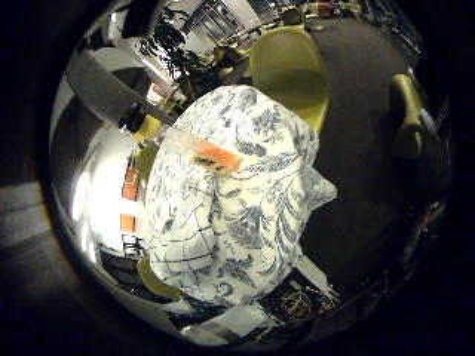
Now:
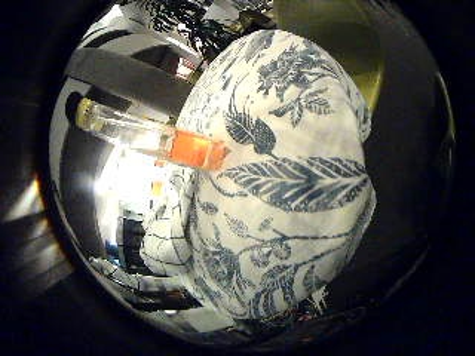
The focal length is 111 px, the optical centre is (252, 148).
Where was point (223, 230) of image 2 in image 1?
[247, 197]
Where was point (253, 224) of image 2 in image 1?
[264, 183]
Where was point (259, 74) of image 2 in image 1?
[252, 122]
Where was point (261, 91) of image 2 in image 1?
[256, 131]
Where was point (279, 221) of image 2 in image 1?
[274, 176]
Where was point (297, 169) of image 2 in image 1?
[276, 158]
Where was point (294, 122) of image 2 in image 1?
[272, 143]
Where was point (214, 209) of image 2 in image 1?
[237, 191]
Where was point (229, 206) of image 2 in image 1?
[248, 184]
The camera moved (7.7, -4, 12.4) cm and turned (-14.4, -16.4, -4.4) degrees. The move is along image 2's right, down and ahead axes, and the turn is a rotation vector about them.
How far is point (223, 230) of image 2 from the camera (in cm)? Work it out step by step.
Match in image 1: (247, 197)
Lens distortion: too large to triangulate
Estimated depth ~ 9.6 cm
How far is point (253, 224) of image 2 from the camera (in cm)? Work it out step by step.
Match in image 1: (264, 183)
Lens distortion: too large to triangulate
Estimated depth ~ 7.6 cm
